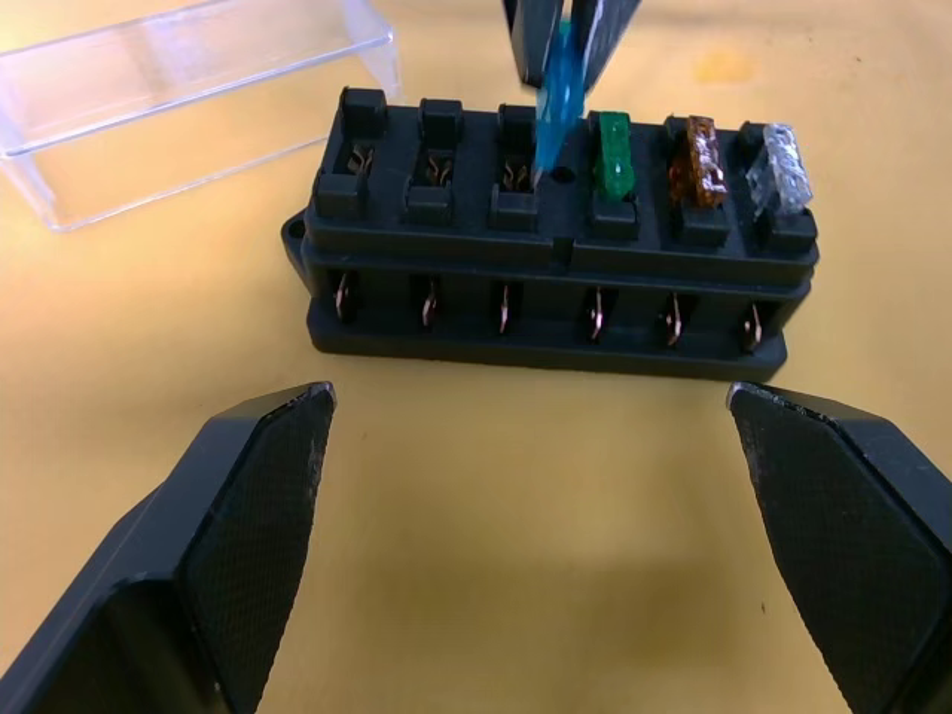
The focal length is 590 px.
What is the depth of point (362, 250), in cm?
10.7
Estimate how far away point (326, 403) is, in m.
0.09
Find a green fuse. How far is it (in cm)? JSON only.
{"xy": [613, 167], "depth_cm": 10.3}
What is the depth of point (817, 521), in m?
0.07
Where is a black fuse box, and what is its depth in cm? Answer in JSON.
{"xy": [432, 253], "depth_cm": 10.7}
